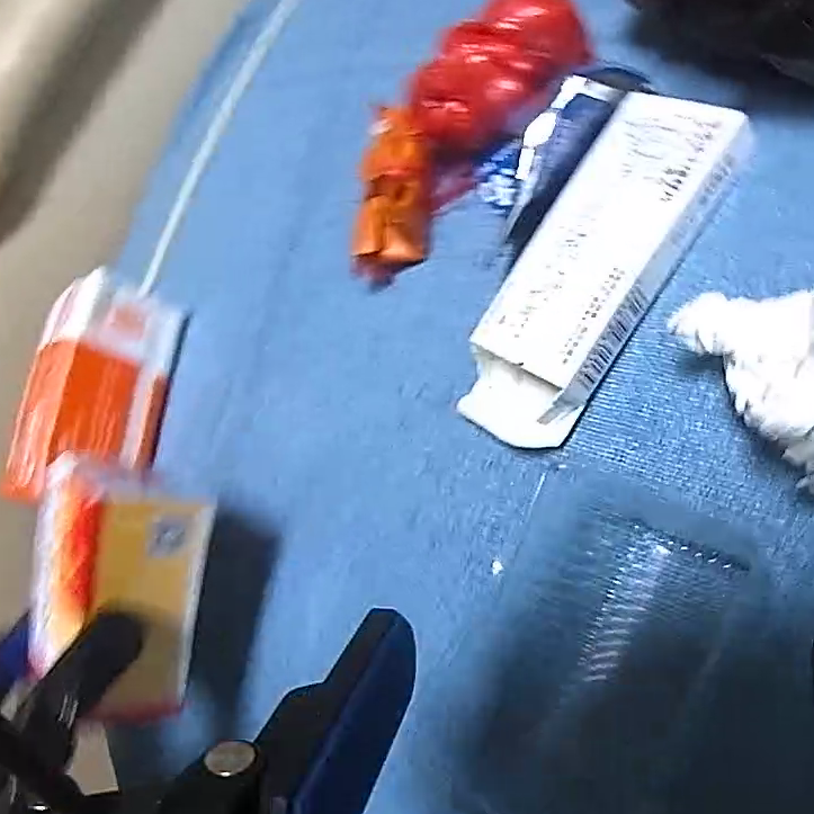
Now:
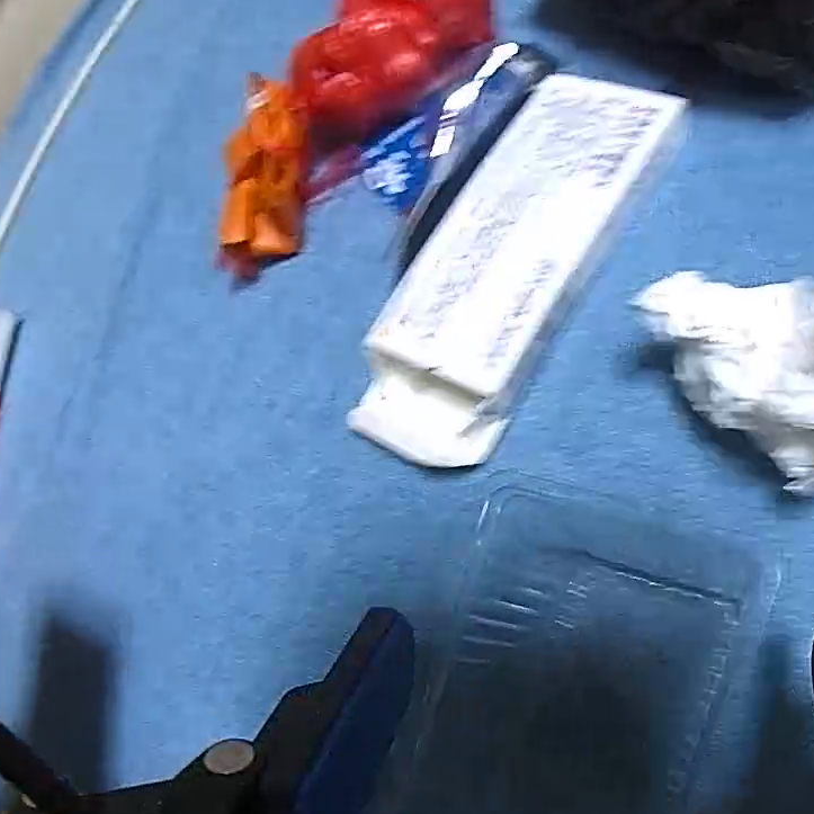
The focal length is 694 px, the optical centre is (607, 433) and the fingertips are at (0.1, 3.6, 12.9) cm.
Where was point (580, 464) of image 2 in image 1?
[642, 448]
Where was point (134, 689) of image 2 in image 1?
[276, 619]
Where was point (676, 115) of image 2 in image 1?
[738, 127]
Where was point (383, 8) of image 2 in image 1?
[480, 41]
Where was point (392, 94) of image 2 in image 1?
[496, 117]
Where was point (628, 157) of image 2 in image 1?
[692, 171]
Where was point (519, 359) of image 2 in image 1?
[586, 357]
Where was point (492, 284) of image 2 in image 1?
[571, 290]
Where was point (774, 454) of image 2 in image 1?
[788, 451]
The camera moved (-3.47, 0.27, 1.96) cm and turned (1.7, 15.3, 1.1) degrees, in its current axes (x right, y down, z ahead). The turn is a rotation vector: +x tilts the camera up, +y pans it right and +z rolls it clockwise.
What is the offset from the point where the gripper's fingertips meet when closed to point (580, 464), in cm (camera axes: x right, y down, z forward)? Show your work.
Match in image 1: (642, 448)
Lens distortion: small
Without the rotation = (642, 448) rotated by (-1.7, -15.3, -1.1) degrees = (455, 470)
Disparity in x = 455 - 580 = -125 px
Pixels from centre = 455 - 607 = -152 px
Depth = (focal length * move right - pixels from centre * move ahead) / disparity = (694 * (-3.47) - (-152) * 1.96) / (-125) = (-2408.18 - (-297.92)) / (-125) = -2110.26 / (-125) = 16.9 cm
Right of the camera = (x - centre x) * depth / focal length = (580 - 607) * 16.9 / 694 = -0.7 cm
Down from the camera = (y - centre y) * depth / focal length = (464 - 433) * 16.9 / 694 = 0.8 cm
From the fingertips = (right, down, depth) - fingertips = (-0.7, 0.8, 16.9) - (0.1, 3.6, 12.9) = (-0.8, -2.8, 4.0) cm
Is that point where the fingertips would close? no
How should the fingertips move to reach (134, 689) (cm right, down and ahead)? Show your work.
Match in image 1: (276, 619)
Lens distortion: too large to triangulate
Depth by eye ≈ 17.9 cm
Right of the camera ≈ -15.7 cm
Down from the camera ≈ 8.5 cm
From the fingertips = (right, down, depth) - fingertips = (-15.7, 8.5, 17.9) - (0.1, 3.6, 12.9) = (-15.8, 4.9, 5.0) cm
Is that point where the fingertips would close? no
